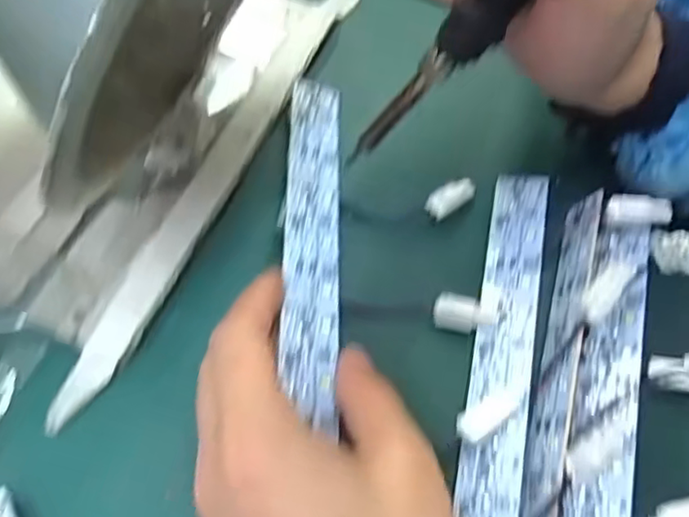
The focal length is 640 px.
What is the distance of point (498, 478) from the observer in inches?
9.69

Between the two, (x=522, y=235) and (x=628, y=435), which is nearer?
(x=628, y=435)

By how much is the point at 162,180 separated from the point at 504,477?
0.637 feet

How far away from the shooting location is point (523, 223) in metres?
0.296

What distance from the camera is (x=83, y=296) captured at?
268mm

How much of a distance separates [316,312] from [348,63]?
213 mm

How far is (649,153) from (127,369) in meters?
0.244

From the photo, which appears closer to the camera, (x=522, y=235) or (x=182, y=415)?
(x=182, y=415)

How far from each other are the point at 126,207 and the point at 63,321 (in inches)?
2.31

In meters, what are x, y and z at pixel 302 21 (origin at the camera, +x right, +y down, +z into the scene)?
(-0.023, -0.129, 0.348)

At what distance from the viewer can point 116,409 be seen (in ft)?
0.841

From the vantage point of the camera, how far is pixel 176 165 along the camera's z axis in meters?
0.293

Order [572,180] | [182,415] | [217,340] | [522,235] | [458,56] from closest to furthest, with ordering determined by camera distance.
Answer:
[217,340] → [458,56] → [182,415] → [522,235] → [572,180]

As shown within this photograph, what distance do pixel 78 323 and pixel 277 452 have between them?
12.4 centimetres

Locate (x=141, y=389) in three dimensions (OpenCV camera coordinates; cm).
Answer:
(-8.2, 5.3, 26.1)

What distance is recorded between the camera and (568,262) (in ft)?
0.972

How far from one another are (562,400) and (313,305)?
0.347 ft

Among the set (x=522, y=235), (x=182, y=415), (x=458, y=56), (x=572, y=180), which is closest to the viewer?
(x=458, y=56)

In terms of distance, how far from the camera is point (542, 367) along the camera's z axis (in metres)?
0.274

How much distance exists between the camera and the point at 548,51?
240 millimetres

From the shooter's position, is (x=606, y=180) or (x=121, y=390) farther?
(x=606, y=180)

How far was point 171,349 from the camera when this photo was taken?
0.270 metres

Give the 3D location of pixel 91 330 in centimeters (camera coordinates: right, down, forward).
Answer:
(-10.4, 2.9, 26.3)
